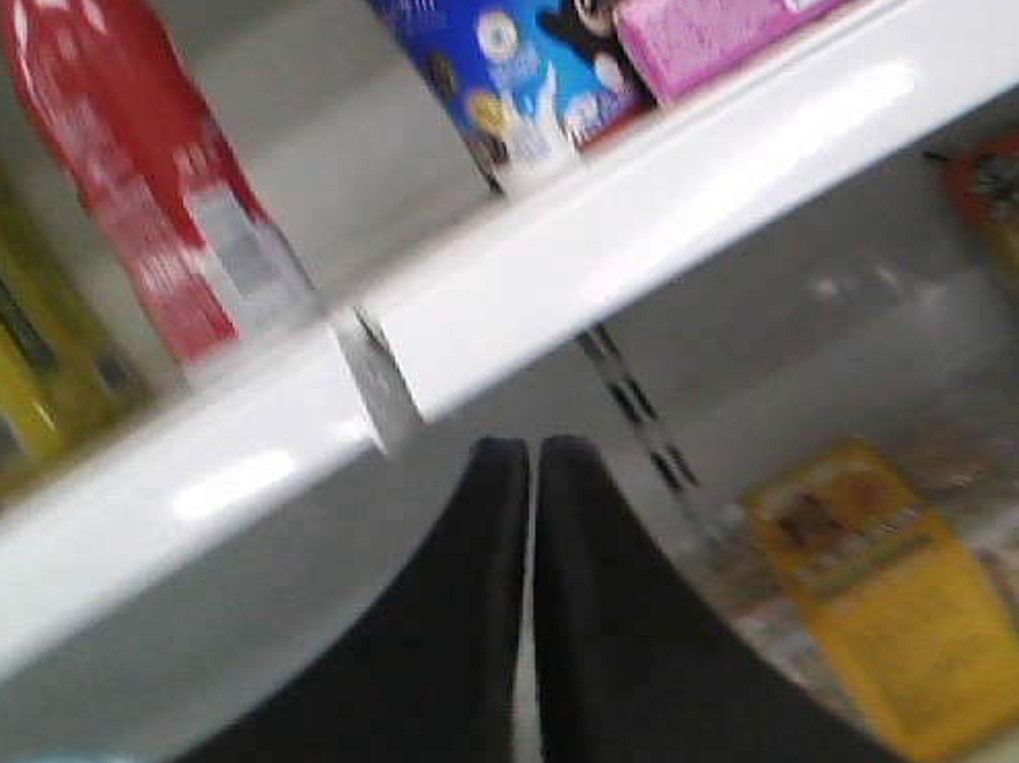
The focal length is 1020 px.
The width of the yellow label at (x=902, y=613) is 2.8 in.
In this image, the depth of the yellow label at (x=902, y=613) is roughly 16.3 in.
